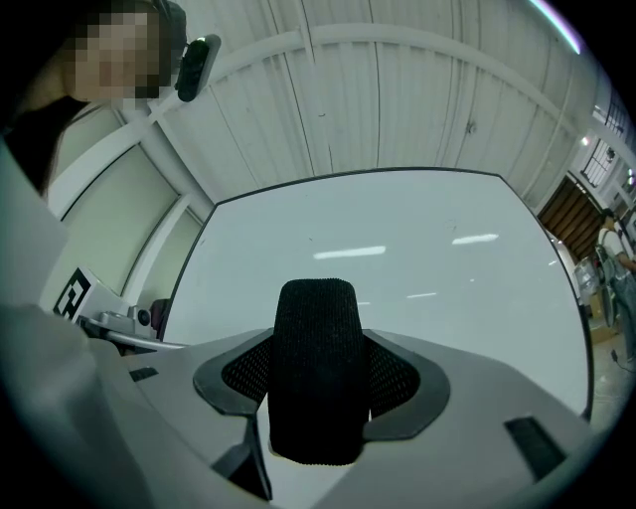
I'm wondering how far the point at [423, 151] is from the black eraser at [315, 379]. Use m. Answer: 1.89
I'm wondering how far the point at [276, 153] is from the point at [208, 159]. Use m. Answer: 0.78
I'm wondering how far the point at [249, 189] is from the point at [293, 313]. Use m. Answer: 1.87
